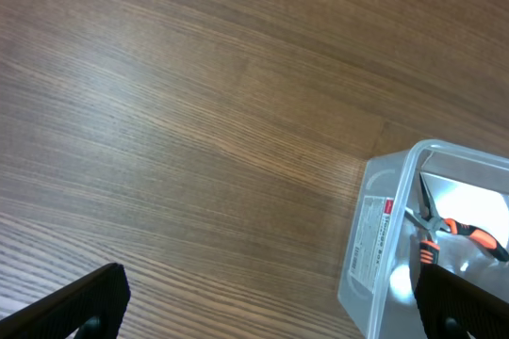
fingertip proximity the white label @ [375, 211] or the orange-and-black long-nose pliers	white label
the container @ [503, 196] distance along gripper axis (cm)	24.6
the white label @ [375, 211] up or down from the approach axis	down
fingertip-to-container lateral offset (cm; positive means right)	27.7
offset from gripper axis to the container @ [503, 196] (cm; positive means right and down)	(27.7, 11.7)
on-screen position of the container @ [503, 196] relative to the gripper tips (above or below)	above
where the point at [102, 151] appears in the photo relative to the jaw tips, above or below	above
